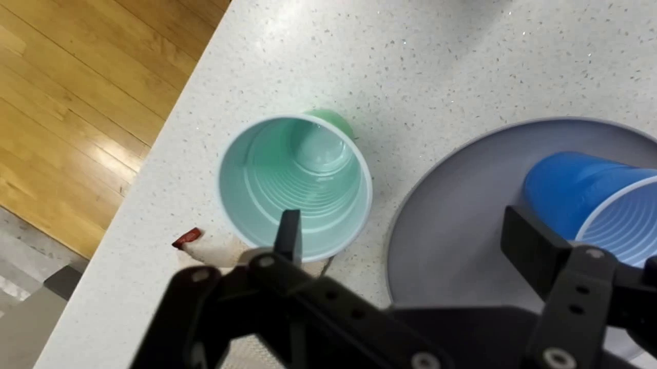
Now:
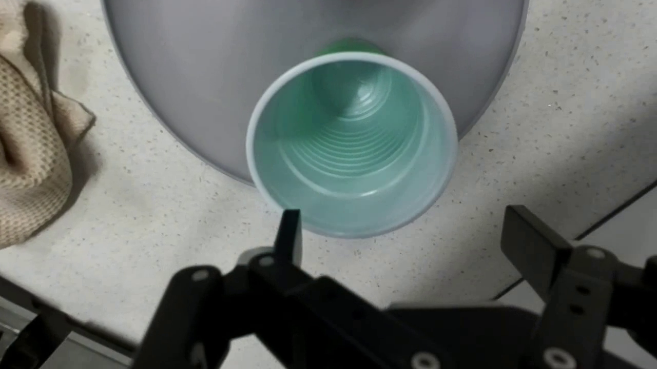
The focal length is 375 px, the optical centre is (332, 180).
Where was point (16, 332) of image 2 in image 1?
out of view
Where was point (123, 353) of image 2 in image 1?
out of view
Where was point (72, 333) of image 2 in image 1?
out of view
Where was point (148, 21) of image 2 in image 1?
[409, 254]
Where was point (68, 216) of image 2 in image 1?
out of view
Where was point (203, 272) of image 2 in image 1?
on the gripper
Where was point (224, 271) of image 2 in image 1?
out of view
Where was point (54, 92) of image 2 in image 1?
hidden
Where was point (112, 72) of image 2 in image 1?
[364, 279]
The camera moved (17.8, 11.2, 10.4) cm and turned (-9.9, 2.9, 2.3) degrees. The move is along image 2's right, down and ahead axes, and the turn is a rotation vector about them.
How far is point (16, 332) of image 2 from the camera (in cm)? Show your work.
Same point in image 1: out of view, so can't triangulate
Depth by eye ≈ 37.3 cm
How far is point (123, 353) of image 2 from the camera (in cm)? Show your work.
Same point in image 1: out of view, so can't triangulate
Depth by eye ≈ 41.9 cm
